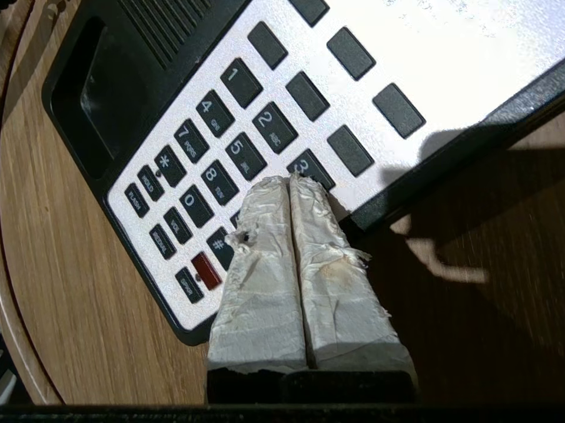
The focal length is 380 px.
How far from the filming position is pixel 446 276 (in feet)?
0.45

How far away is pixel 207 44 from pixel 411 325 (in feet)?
0.42

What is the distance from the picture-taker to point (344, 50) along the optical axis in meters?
0.12

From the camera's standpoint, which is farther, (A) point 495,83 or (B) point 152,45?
(B) point 152,45

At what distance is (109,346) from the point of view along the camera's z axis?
0.693 ft

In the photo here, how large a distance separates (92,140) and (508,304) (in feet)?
0.61

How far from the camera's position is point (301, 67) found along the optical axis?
121 millimetres

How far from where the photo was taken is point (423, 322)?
0.14m

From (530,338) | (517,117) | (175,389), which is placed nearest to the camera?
(517,117)

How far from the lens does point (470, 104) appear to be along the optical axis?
0.340 ft

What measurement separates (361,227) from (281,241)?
3.4 centimetres

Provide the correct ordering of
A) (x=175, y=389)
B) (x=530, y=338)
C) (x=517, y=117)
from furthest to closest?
(x=175, y=389) → (x=530, y=338) → (x=517, y=117)

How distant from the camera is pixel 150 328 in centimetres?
19.4

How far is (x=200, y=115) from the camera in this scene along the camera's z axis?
140 millimetres

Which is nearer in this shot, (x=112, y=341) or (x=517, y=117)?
(x=517, y=117)

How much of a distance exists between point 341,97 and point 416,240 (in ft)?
0.19

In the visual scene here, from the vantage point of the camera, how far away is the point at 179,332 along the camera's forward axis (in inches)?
6.35

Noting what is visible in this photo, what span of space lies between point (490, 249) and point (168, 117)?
12.6 cm

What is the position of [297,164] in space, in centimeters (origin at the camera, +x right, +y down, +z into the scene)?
(0.5, -1.5, 12.7)

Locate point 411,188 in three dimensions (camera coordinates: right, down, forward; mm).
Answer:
(37, -6, 114)

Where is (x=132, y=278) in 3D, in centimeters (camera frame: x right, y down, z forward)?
(-7.9, 3.5, 19.3)

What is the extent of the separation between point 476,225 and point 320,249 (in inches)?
2.54

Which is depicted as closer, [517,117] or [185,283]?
[517,117]
